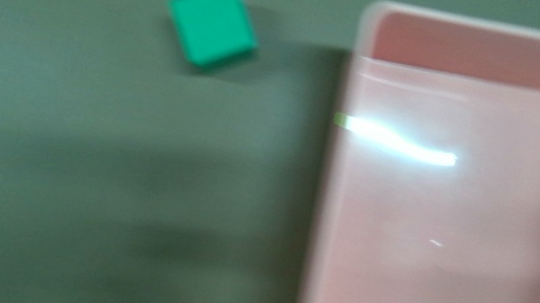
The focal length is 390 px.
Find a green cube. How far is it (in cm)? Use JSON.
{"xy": [211, 15], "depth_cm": 28.0}
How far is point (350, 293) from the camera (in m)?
0.36
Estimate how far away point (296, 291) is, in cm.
35.6
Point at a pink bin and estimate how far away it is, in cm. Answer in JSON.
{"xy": [447, 253], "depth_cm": 35.3}
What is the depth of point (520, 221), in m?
0.35
